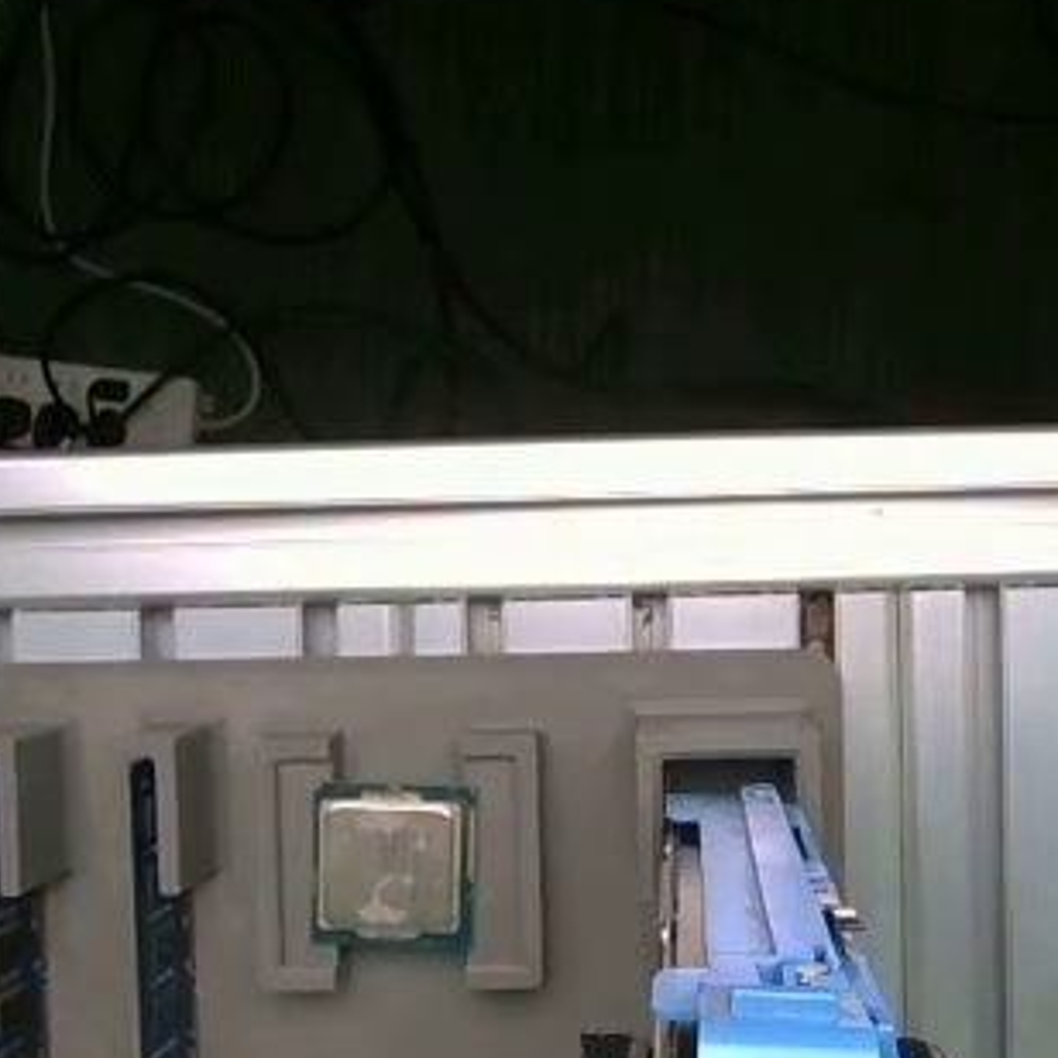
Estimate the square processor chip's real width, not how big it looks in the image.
4cm
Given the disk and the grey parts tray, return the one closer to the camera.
the disk
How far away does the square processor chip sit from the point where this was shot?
31cm
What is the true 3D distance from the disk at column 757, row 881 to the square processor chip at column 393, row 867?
13cm
